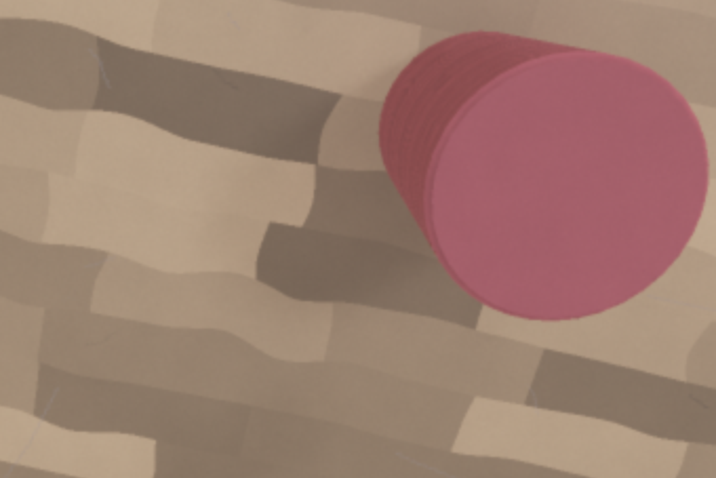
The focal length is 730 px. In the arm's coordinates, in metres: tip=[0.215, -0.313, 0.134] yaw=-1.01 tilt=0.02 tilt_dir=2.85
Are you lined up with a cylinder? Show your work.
Cylinder: at (544, 171)
Going straight down, the gripper lands at: (305, 253)
Gap right in the image ≈ 0.033 m
Gap up in the image ≈ 0.035 m
Image right, in the arm's axes = (cos(yaw), sin(yaw)) = (cos(-1.01), sin(-1.01)) = (0.532, -0.847)
Image up, in the arm's axes = (-sin(yaw), cos(yaw)) = (0.847, 0.532)
Move = gap right × image right + gap up × image up = 0.033 × (0.532, -0.847) + 0.035 × (0.847, 0.532) = (0.047, -0.009) m
Goal = tip + move = (0.215, -0.313) + (0.047, -0.009) = (0.262, -0.322) m
Distance to move = √(0.047² + (-0.009)²) = 0.048 m
Lined up (within 0.02 m)? 0.048 ≥ 0.02, so no
